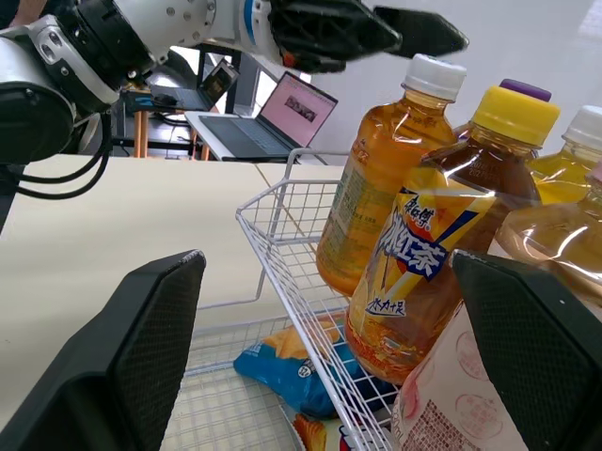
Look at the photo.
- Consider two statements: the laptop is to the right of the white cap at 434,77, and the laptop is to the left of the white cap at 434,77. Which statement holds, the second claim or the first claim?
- the second claim
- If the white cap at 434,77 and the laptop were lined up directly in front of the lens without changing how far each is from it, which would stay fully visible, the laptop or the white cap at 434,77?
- the white cap
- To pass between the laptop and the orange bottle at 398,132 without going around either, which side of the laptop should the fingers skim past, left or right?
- right
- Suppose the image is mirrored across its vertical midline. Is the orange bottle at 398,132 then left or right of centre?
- left
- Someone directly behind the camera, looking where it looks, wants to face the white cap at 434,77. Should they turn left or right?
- right
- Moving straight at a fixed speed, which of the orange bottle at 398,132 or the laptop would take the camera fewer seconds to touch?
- the orange bottle
